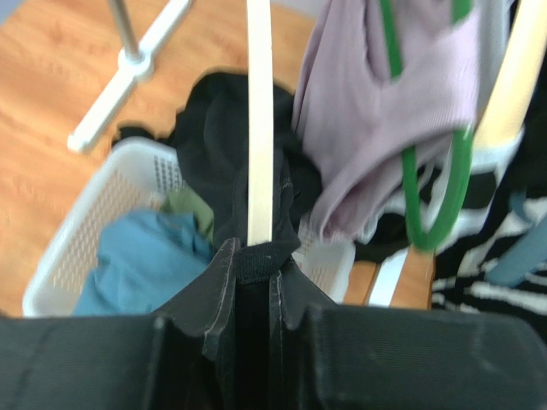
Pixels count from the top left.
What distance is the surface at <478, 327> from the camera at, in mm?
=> The surface at <478, 327> sits about 34 millimeters away.
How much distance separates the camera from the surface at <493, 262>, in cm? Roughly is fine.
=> 49 centimeters or so.
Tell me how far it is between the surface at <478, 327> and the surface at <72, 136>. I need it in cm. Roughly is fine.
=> ~64 centimeters
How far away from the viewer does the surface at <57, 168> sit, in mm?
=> 572 millimeters.
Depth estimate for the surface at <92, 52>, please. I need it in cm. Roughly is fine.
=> Approximately 64 centimeters.
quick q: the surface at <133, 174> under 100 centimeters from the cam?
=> Yes
